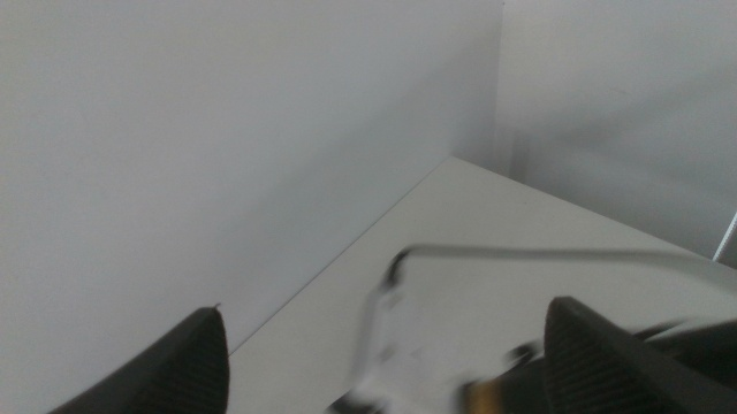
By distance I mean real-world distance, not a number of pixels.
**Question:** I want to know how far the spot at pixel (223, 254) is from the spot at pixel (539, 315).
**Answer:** About 0.384m.

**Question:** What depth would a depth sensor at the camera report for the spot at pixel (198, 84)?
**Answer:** About 0.470m.

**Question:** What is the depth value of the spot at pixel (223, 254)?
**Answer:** About 0.587m.

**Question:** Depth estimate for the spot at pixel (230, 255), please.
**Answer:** About 0.598m.

